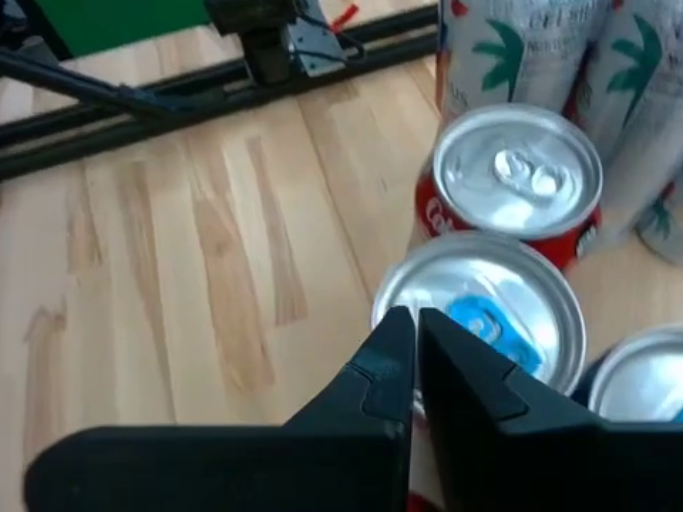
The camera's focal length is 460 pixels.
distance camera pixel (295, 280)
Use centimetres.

44.3 centimetres

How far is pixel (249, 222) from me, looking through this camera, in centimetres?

48.2 centimetres

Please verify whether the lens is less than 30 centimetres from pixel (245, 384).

No

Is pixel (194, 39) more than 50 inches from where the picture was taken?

No

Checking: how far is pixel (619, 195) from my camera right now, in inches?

8.4 inches

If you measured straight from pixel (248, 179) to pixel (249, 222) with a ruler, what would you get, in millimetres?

56 millimetres

